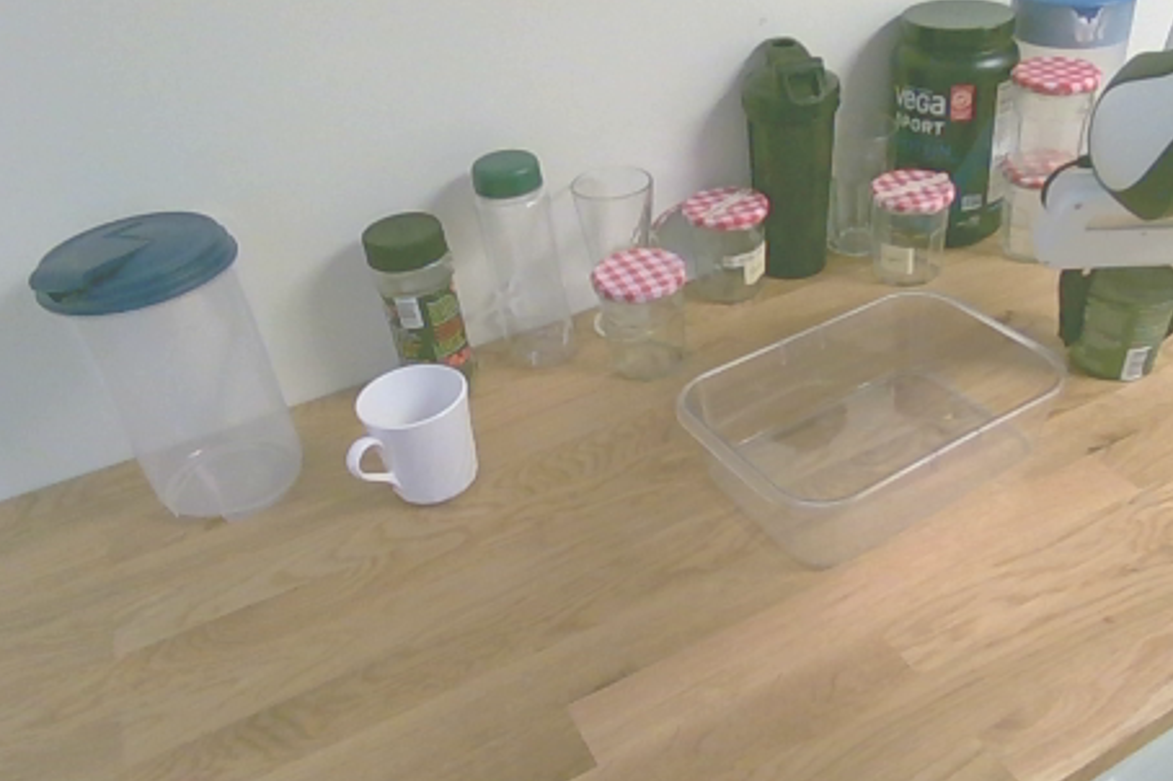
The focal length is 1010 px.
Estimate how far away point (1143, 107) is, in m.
0.58
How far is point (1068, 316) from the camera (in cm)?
85.2
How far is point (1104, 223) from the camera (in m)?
0.77
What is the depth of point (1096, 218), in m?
0.77
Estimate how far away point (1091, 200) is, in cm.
75.1
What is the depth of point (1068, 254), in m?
0.79
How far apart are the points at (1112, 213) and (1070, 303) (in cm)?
9.6
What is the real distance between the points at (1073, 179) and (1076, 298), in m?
0.12
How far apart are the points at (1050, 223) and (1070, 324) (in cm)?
12.2
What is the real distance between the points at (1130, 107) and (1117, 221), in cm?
19.3
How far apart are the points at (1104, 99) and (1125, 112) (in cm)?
2.7
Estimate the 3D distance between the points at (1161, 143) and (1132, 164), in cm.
2.3
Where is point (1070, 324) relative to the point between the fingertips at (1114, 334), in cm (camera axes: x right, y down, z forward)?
-4.9, -0.6, -2.9
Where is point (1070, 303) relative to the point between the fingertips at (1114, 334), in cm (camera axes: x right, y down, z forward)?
-5.5, -2.2, -4.7
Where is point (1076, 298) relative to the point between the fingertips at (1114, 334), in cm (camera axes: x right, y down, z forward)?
-5.3, -2.6, -5.1
